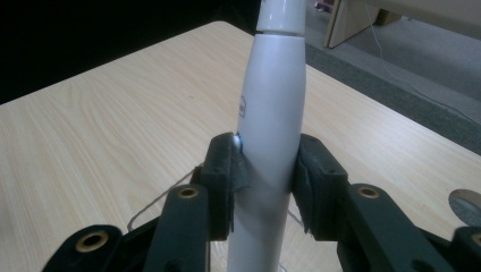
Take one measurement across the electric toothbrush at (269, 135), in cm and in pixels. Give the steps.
Actual size ≈ 2.3 cm
Edge pixels: (237, 132), (299, 139)
Size in the image = sqrt((299 - 237)^2 + (139 - 132)^2) = 62 px
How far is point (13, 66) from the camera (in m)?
0.586
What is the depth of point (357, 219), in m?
0.061
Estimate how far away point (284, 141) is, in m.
0.086
